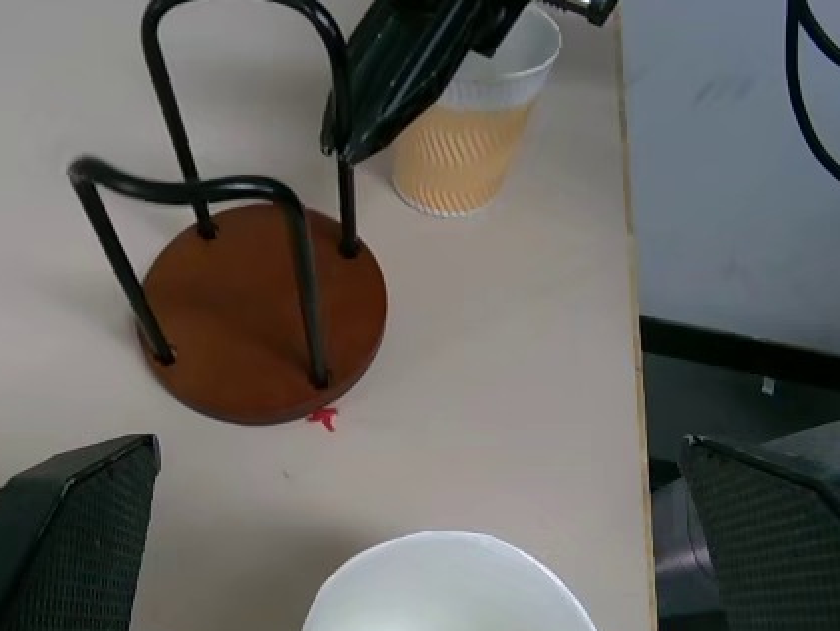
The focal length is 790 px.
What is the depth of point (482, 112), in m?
0.335
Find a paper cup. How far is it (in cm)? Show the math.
Position in the image: (452, 158)
Endpoints: (415, 206), (560, 31)
Size in pixels = √((560 − 415)² + (206 − 31)²) = 227 px
True size ≈ 9.8 cm
Depth = focal length × true size / size in pixels = 790 × 9.8 / 227 = 34.1 cm
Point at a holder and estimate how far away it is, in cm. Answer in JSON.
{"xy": [245, 357], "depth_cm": 31.9}
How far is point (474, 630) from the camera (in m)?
0.234
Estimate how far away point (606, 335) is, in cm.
35.0
